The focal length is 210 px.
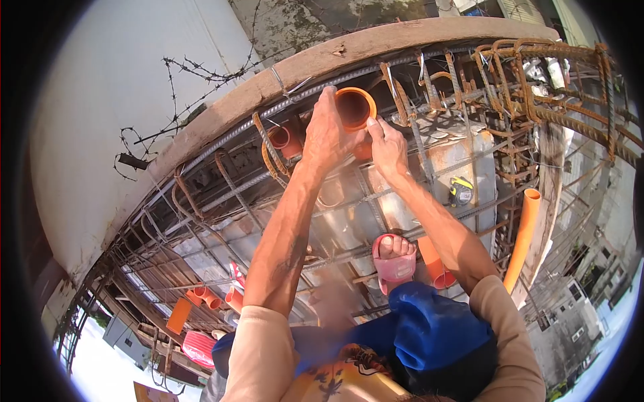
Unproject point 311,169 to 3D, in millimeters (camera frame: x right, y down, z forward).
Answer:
(-36, -54, 319)

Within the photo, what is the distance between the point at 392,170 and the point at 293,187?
16.0cm

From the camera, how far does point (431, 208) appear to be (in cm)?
29.9

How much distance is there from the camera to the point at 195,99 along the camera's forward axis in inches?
60.25

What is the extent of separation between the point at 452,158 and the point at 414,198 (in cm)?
18.5

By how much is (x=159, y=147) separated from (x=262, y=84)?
0.876 meters

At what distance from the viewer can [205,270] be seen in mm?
618

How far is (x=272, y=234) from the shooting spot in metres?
0.278

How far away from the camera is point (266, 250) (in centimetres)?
26.3

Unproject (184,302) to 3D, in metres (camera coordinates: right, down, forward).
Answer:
(-0.761, 0.498, 0.746)

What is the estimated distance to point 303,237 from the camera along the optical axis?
0.299 metres

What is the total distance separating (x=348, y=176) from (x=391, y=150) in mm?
125

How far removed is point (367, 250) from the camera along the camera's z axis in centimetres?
48.7

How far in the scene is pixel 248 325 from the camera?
0.664ft

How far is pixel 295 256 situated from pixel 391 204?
0.266 m

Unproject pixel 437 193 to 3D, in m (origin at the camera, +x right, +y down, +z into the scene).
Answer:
(0.241, -0.025, 0.445)

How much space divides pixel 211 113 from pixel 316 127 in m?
0.200

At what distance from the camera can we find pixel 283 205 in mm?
298
